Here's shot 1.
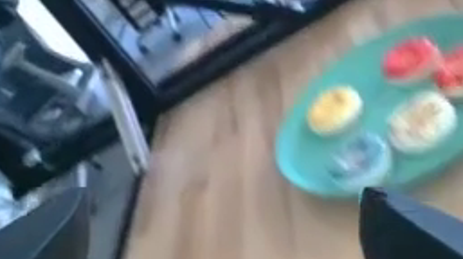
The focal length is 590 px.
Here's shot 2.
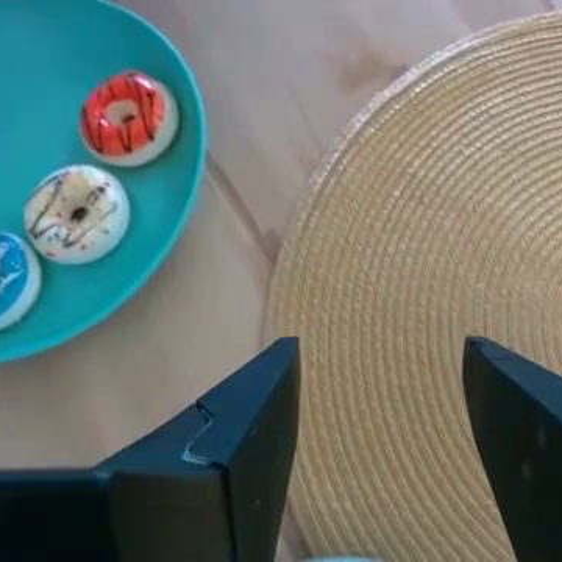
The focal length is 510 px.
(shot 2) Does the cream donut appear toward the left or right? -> left
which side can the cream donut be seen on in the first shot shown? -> right
